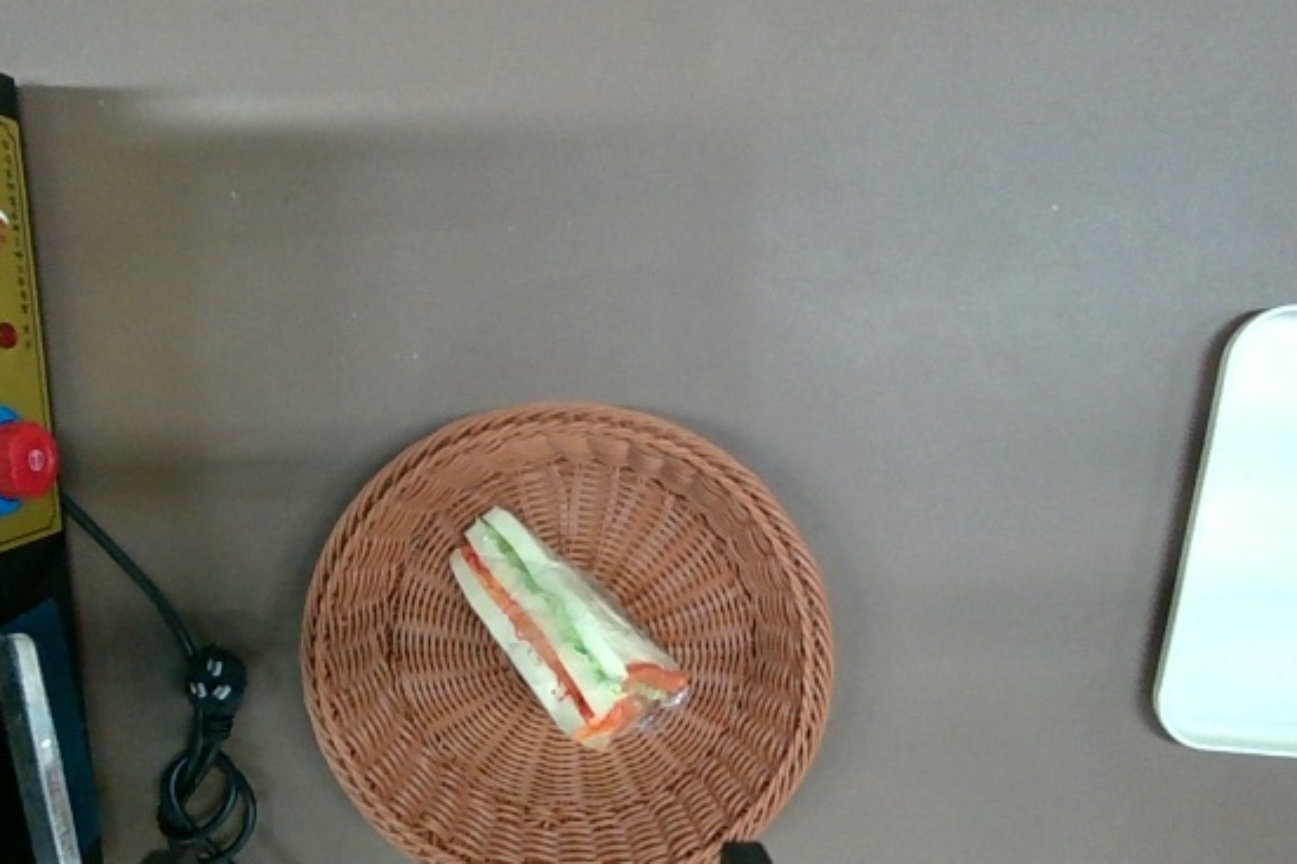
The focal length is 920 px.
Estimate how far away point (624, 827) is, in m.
0.549
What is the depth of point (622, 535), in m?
0.529
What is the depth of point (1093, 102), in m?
0.500
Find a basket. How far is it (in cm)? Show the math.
Location: (422, 792)
Opposite edges: (302, 655), (832, 655)
Apparent span = 832 - 302 = 530 px
Physical span ≈ 29.2 cm
Distance from the camera = focal length × physical span / apparent span = 920 × 29.2 / 530 = 50.7 cm
